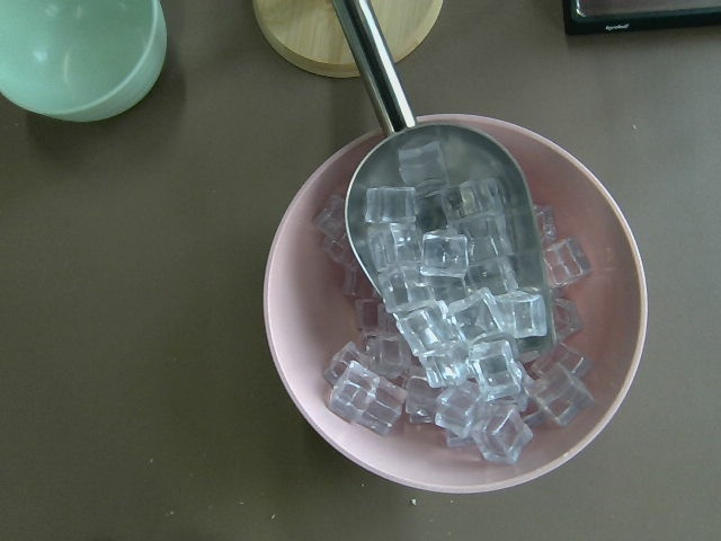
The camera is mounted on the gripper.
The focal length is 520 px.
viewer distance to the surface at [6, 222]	16 inches.
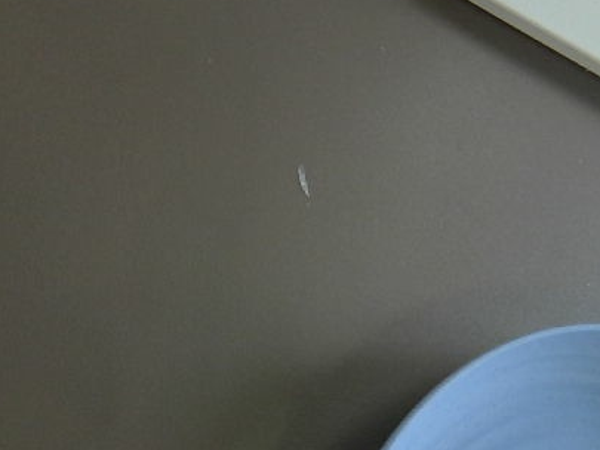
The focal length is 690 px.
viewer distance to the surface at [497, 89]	11 inches.
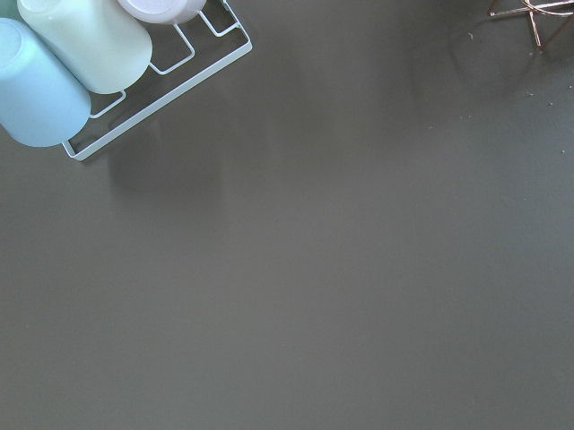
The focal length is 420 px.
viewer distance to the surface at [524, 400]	15 inches.
